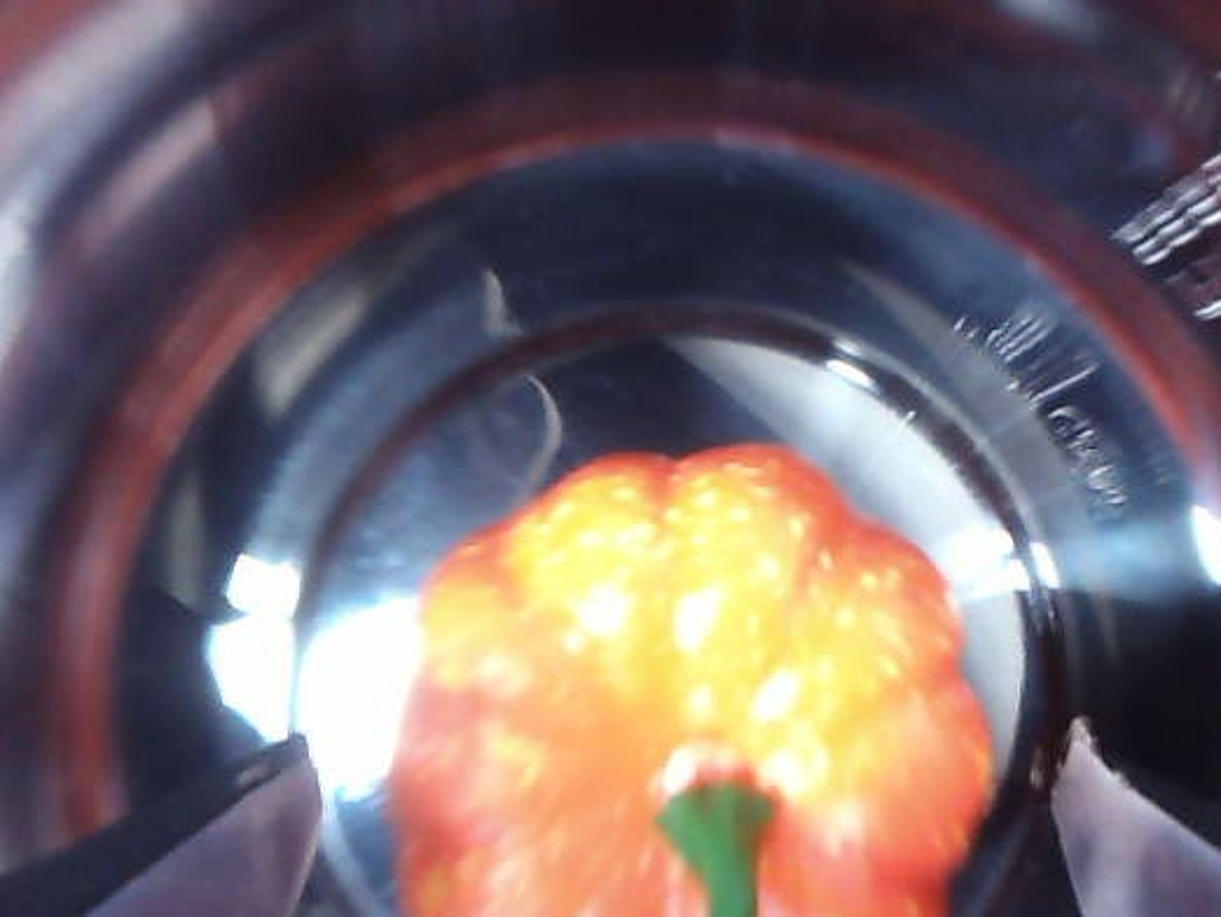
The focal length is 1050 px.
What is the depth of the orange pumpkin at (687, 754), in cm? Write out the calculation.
Real span: about 6.9 cm
Edges: (394, 771), (987, 737)
Span in the image = sqrt((987 - 394)^2 + (771 - 737)^2) = 594 px
Depth = focal length * real span / span in the image = 1050 * 6.9 / 594 = 12.2 cm
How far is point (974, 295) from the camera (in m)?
0.17
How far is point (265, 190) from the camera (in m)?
0.14
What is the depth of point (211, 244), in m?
0.14
